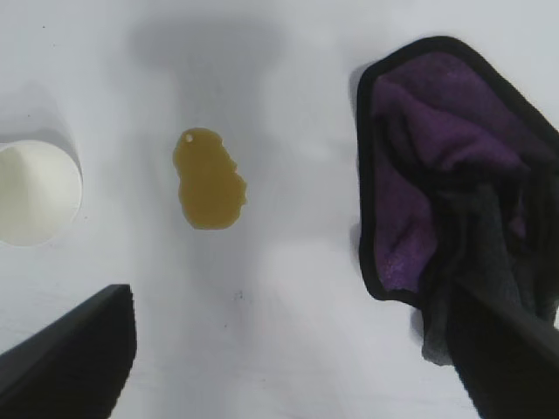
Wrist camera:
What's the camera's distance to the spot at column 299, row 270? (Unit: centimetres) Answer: 29.3 cm
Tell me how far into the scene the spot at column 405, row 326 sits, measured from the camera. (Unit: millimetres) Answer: 277 mm
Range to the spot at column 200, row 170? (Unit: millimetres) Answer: 312 mm
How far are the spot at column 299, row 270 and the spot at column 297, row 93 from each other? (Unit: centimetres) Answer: 11.5 cm
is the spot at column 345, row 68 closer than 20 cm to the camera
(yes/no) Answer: No
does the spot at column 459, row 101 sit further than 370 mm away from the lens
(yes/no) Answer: No
